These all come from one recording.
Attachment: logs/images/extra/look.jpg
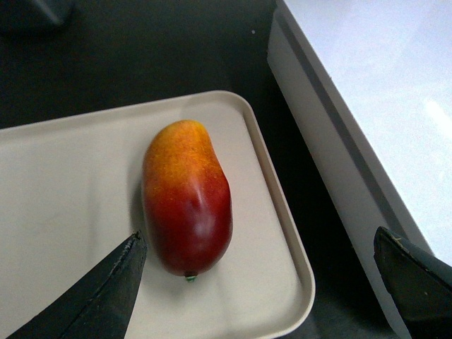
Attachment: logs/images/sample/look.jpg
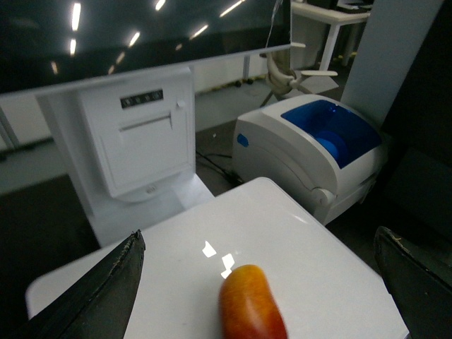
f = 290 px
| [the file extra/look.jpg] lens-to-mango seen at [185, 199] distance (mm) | 178 |
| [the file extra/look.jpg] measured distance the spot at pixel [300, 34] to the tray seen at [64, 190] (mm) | 229 |
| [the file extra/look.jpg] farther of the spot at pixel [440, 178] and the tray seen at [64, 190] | tray seen at [64, 190] |
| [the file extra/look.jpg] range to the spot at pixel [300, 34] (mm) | 210 |
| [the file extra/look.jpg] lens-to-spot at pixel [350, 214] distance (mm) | 183 |
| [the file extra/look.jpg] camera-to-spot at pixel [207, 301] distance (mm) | 198 |
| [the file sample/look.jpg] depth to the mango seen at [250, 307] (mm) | 261 |
